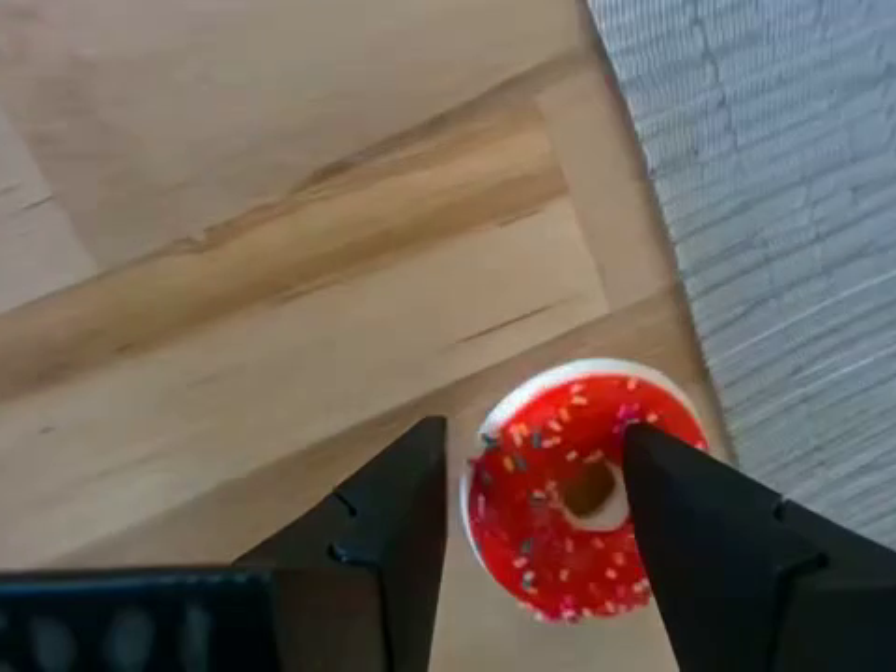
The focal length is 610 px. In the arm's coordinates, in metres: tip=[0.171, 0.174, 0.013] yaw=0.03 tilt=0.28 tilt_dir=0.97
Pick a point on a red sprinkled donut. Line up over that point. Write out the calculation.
Red sprinkled donut: at (570, 490)
Where the gripper would land: (545, 446)
Gap right in the image ≈ 0.005 m
Gap up in the image ≈ -0.010 m
Image right, in the arm's axes = (cos(yaw), sin(yaw)) = (cos(0.03), sin(0.03)) = (1.000, 0.030)
Image up, in the arm's axes = (-sin(yaw), cos(yaw)) = (-0.030, 1.000)
Move = gap right × image right + gap up × image up = 0.005 × (1.000, 0.030) + (-0.010) × (-0.030, 1.000) = (0.005, -0.010) m
New position = tip + move = (0.171, 0.174) + (0.005, -0.010) = (0.176, 0.164) m
Distance to move = √(0.005² + (-0.010)²) = 0.011 m
Lined up before moving (within 0.02 m)? 0.011 < 0.02, so yes
